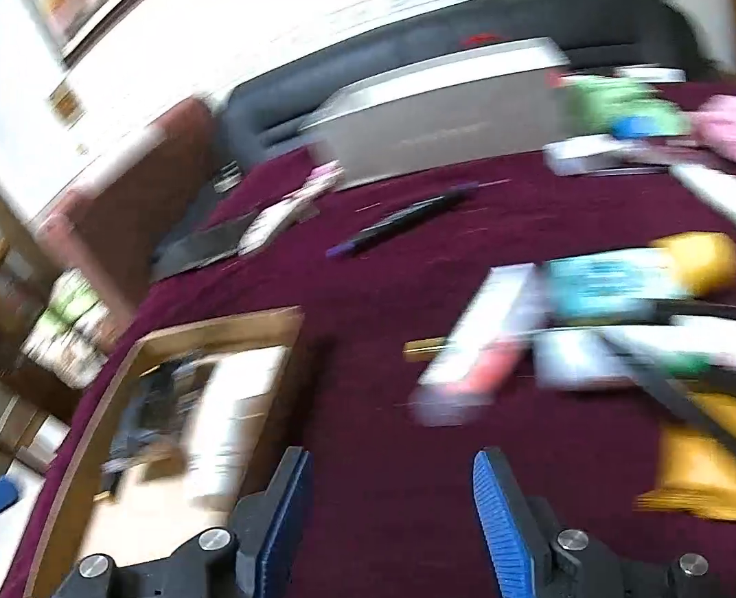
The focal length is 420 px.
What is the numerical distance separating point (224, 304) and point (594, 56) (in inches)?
52.78

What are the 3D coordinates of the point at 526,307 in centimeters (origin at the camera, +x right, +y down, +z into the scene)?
(9.6, 0.4, 24.6)

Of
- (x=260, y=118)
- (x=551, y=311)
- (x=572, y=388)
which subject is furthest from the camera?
(x=260, y=118)

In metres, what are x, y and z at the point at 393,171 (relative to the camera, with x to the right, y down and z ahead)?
(0.029, -0.151, 0.483)

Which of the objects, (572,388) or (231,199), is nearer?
(572,388)

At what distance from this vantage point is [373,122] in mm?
442

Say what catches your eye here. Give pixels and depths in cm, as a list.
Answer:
- cloth [412,589]: 17.1 cm

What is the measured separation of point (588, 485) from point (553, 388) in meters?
0.06

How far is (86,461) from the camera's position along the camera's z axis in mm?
302

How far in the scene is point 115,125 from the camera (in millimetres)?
1879

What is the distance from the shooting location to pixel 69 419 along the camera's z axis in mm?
754

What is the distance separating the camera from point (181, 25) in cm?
147.2

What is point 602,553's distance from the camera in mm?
61

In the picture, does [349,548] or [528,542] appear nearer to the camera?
[528,542]

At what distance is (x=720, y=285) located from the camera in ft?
0.66

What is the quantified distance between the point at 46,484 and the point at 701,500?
56.6 centimetres

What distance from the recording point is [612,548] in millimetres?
146

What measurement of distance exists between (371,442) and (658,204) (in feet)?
1.00
